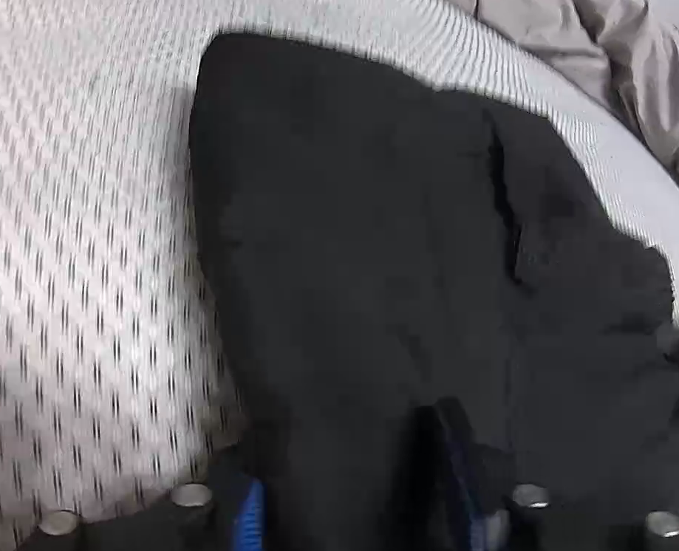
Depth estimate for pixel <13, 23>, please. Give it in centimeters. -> Roughly 18 cm from the viewpoint.
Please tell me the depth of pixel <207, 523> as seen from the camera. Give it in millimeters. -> Somewhere near 72 mm.
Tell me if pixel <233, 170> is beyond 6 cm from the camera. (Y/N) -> Y
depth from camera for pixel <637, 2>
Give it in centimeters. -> Around 50 cm.
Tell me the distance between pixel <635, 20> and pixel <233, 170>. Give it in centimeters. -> Roughly 71 cm.
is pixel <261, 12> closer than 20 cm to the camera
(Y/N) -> N
